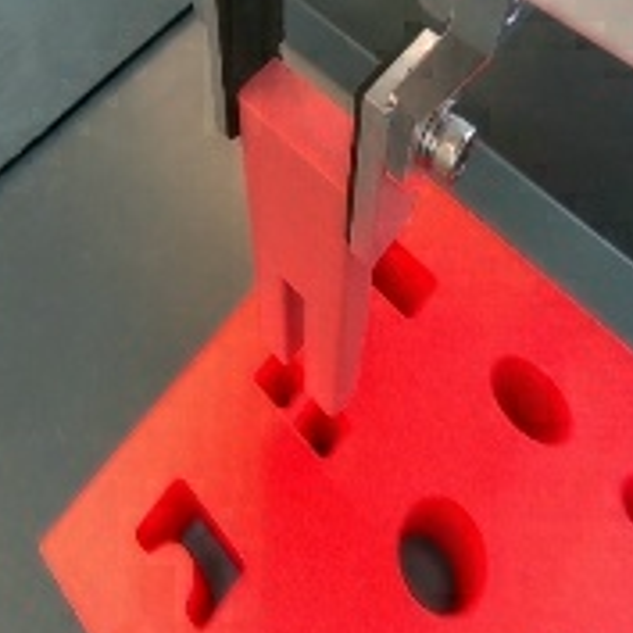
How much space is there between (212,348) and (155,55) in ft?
0.741

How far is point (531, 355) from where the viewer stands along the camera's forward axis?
0.874ft

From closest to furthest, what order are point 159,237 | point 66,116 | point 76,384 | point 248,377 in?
point 248,377 → point 76,384 → point 159,237 → point 66,116

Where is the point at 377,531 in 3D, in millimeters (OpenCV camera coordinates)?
(24, 66, 233)

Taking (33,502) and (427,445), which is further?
(33,502)

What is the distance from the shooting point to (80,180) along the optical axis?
359 mm

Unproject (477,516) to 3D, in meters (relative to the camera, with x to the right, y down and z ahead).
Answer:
(0.066, 0.062, 0.238)

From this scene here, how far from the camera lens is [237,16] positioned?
130 millimetres

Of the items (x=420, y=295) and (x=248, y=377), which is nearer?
(x=248, y=377)

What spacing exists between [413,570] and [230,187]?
0.672 ft

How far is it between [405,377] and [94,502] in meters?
0.142

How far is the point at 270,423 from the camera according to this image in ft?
0.817

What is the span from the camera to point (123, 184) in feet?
1.179

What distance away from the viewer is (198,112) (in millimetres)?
386

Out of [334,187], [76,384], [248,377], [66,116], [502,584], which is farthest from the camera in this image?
[66,116]

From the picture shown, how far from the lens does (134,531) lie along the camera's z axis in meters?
0.229

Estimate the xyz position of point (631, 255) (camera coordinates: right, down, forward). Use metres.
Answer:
(0.190, -0.028, 0.349)

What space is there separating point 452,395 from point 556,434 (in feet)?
0.169

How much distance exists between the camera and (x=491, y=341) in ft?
0.880

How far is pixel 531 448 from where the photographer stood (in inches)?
9.83

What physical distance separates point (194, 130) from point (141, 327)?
0.389ft

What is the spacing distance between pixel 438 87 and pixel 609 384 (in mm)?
200
